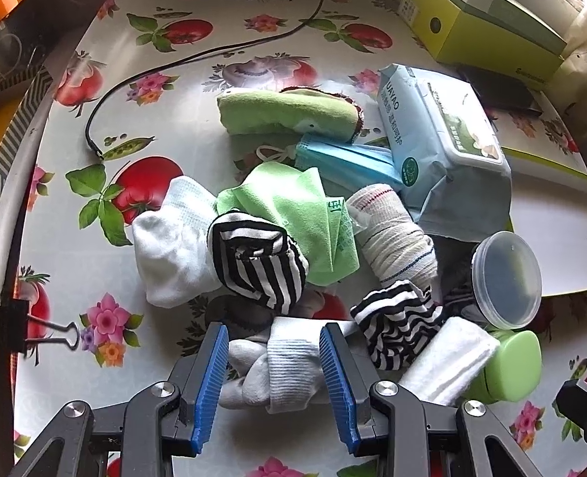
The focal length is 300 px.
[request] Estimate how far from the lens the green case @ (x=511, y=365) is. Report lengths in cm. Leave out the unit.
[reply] 15.1
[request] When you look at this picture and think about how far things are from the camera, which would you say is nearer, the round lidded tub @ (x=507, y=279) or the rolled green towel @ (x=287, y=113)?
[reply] round lidded tub
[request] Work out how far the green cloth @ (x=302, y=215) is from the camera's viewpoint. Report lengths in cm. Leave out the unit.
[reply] 19.6
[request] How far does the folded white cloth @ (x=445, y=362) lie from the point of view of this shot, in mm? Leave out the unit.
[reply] 172
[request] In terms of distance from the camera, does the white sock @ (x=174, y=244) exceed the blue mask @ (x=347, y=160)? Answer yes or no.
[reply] No
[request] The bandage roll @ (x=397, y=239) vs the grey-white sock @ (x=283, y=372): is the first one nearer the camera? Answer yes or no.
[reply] No
